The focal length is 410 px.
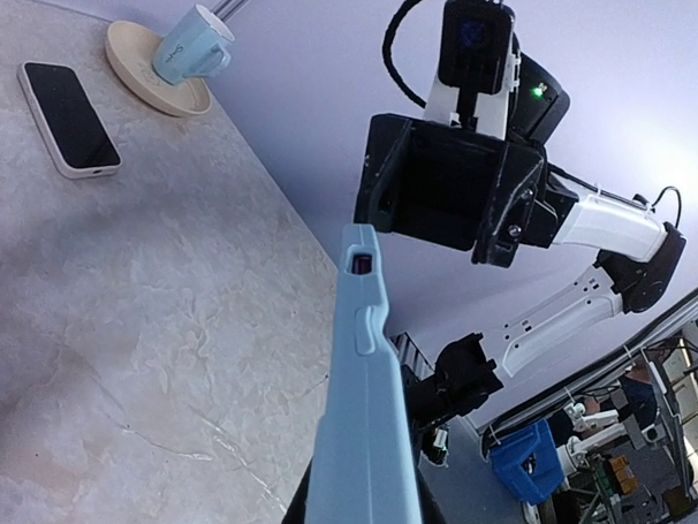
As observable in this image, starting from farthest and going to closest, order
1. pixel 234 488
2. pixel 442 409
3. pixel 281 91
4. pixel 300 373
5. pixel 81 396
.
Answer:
pixel 281 91, pixel 442 409, pixel 300 373, pixel 234 488, pixel 81 396

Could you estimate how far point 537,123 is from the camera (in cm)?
27.0

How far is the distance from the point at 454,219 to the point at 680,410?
628mm

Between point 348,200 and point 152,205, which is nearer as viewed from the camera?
point 152,205

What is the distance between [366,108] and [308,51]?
0.16 metres

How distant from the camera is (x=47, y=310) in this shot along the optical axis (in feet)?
0.71

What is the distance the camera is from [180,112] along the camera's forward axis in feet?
1.59

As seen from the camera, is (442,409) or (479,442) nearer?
(442,409)

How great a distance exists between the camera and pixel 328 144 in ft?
2.37

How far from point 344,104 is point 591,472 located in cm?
401.7

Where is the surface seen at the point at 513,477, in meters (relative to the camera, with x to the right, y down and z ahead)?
(0.330, 0.434, 0.696)

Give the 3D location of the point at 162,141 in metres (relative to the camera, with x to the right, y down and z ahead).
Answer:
(-0.228, -0.148, 0.450)

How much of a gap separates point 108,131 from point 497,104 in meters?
0.38

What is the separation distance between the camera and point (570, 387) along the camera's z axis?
27.41 inches

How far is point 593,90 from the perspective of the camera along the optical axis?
0.58 metres

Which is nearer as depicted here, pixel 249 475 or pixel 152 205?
pixel 249 475

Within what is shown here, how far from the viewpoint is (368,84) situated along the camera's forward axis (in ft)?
2.24

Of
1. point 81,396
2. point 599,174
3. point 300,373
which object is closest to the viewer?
point 81,396

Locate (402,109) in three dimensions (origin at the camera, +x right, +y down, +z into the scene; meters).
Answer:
(0.093, -0.267, 0.678)

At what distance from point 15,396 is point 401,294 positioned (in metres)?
0.66

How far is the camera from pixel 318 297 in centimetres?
56.5

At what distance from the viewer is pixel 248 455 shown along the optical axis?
0.966 feet

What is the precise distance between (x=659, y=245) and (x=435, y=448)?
0.43 meters
